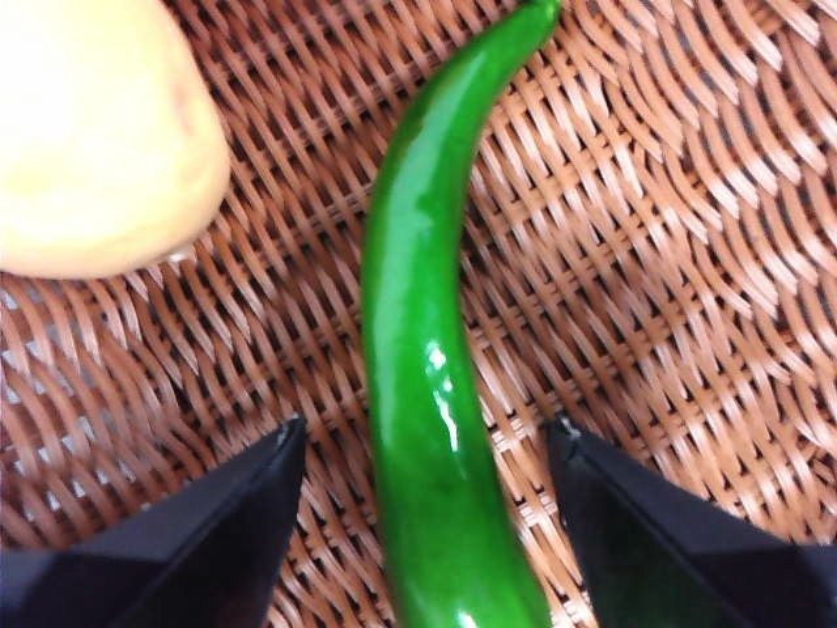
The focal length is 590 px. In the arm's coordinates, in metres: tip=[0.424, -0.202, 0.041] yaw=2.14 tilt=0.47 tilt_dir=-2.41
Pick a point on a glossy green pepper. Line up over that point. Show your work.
Glossy green pepper: pixel (424, 352)
Where the gripper would land: (428, 434)
Error right in the image ~ 0.000 m
Error up in the image ~ 0.018 m
Image right, in the arm's axes = (cos(yaw), sin(yaw)) = (cos(2.14), sin(2.14)) = (-0.539, 0.842)
Image up, in the arm's axes = (-sin(yaw), cos(yaw)) = (-0.842, -0.539)
Move = error right * image right + error up * image up = 0.000 * (-0.539, 0.842) + 0.018 * (-0.842, -0.539) = (-0.015, -0.010) m
Goal = tip + move = (0.424, -0.202) + (-0.015, -0.010) = (0.409, -0.212) m
Distance to move = sqrt((-0.015)**2 + (-0.010)**2) = 0.018 m
Lined up to begin with (within 0.02 m)? 0.018 < 0.02, so yes
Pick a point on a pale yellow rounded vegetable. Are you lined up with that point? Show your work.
Pale yellow rounded vegetable: pixel (100, 138)
Where the gripper would land: (428, 434)
Error right in the image ~ -0.055 m
Error up in the image ~ 0.055 m
Image right, in the arm's axes = (cos(yaw), sin(yaw)) = (cos(2.14), sin(2.14)) = (-0.539, 0.842)
Image up, in the arm's axes = (-sin(yaw), cos(yaw)) = (-0.842, -0.539)
Move = error right * image right + error up * image up = -0.055 * (-0.539, 0.842) + 0.055 * (-0.842, -0.539) = (-0.017, -0.076) m
Goal = tip + move = (0.424, -0.202) + (-0.017, -0.076) = (0.407, -0.278) m
Distance to move = sqrt((-0.017)**2 + (-0.076)**2) = 0.078 m
Lined up (within 0.02 m)? 0.078 >= 0.02, so no
